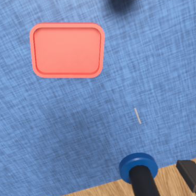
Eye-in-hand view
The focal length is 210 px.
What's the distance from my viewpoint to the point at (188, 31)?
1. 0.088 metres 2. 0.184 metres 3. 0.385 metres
3
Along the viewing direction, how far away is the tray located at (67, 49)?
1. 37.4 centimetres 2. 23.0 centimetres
1
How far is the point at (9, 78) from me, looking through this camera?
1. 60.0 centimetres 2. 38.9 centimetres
2
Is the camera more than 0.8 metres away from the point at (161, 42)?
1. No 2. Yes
1
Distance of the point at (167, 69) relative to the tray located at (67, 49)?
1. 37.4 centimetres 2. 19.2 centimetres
2
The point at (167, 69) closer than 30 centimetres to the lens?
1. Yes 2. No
2
